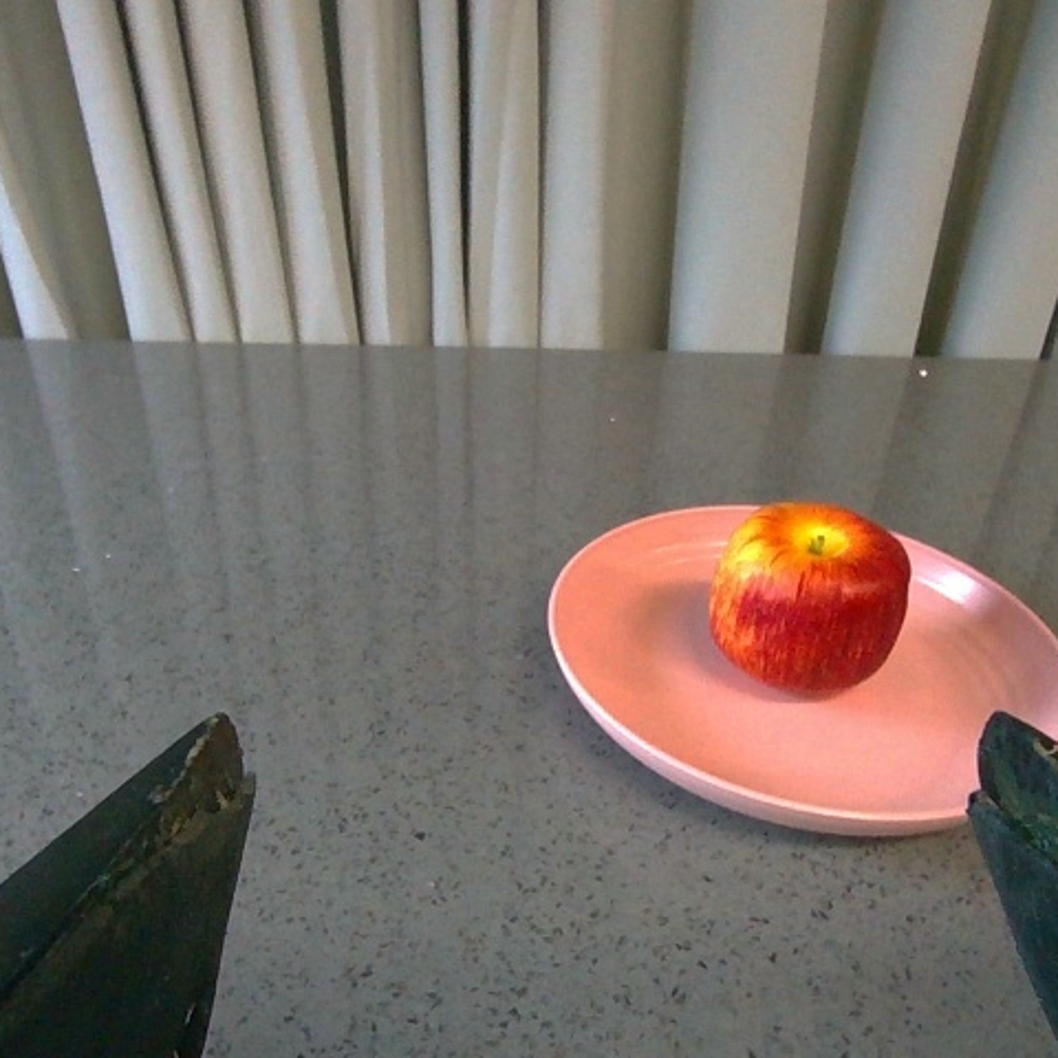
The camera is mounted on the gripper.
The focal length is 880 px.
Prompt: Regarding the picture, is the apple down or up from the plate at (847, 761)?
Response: up

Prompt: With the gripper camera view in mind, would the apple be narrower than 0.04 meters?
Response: no

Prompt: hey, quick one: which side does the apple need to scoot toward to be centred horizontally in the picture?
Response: left

